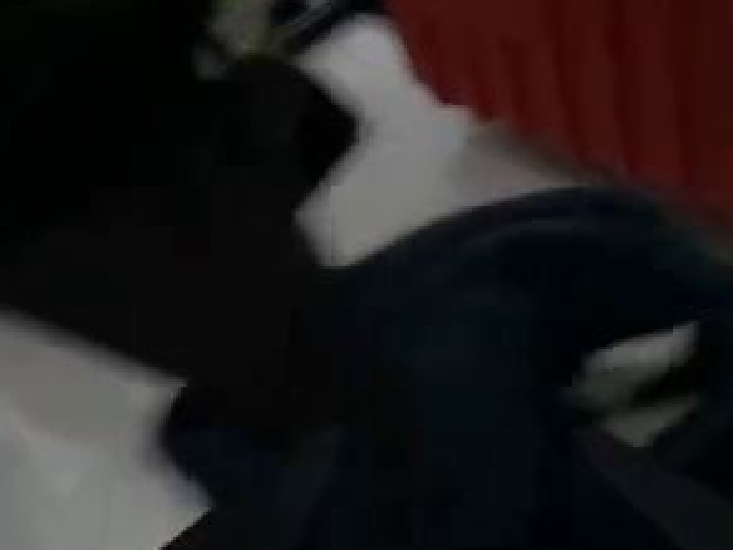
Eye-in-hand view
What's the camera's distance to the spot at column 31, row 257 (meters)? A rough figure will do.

around 0.14 m

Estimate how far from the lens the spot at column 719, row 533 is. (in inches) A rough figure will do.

around 3 in

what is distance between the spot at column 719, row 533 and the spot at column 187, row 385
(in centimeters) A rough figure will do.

around 9 cm

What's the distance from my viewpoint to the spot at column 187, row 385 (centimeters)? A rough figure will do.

around 14 cm

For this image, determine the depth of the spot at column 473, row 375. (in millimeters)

around 142 mm

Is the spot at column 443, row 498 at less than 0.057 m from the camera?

nope

